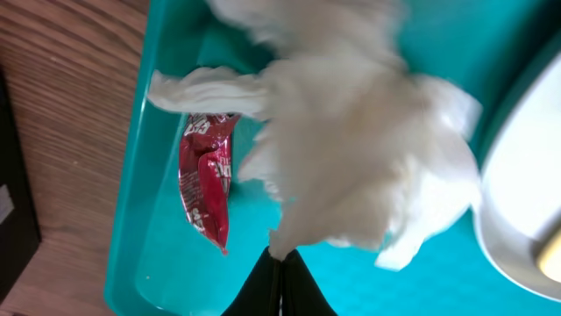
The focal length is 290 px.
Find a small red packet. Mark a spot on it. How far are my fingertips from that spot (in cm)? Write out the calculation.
Where the fingertips would meet: pixel (278, 259), depth: about 9.5 cm
Small red packet: pixel (205, 145), depth: about 12.8 cm
Ahead = object depth - fingertip depth = 12.8 - 9.5 = 3.3 cm
Right of the fingertips: about -3.3 cm
Down from the fingertips: about -4.0 cm
Total distance = sqrt(ahead^2 + right^2 + down^2) = sqrt(3.3^2 + (-3.3)^2 + (-4.0)^2) = 6.1 cm
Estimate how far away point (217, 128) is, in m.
0.12
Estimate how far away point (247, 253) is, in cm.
18.7
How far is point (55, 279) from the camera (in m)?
0.25
